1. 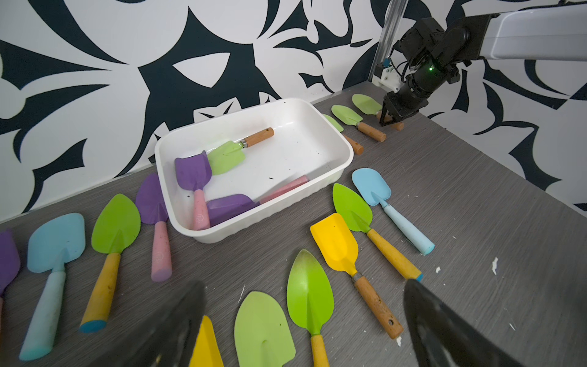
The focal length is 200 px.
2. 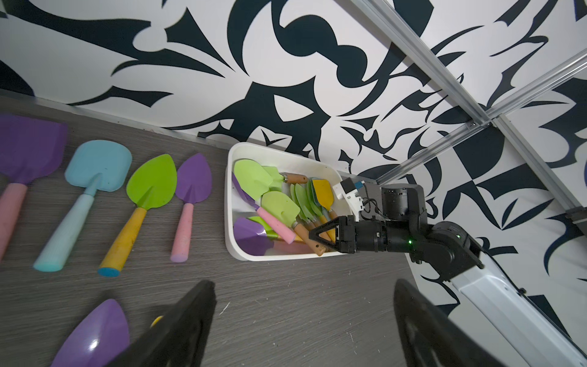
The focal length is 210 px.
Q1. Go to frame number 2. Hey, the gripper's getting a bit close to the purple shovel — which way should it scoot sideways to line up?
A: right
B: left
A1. B

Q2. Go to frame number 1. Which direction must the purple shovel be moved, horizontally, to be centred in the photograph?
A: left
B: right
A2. B

